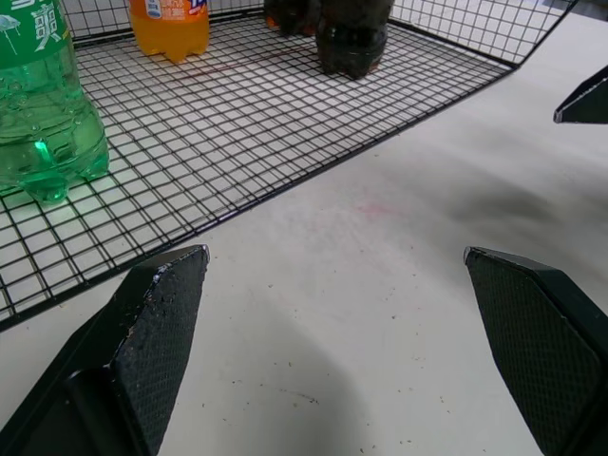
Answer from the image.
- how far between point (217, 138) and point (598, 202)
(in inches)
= 9.5
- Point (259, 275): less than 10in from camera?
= yes
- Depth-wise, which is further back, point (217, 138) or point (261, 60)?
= point (261, 60)
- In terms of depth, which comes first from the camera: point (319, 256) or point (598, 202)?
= point (319, 256)
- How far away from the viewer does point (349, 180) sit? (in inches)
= 8.7
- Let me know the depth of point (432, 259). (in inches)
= 7.2
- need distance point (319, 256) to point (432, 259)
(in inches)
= 2.2
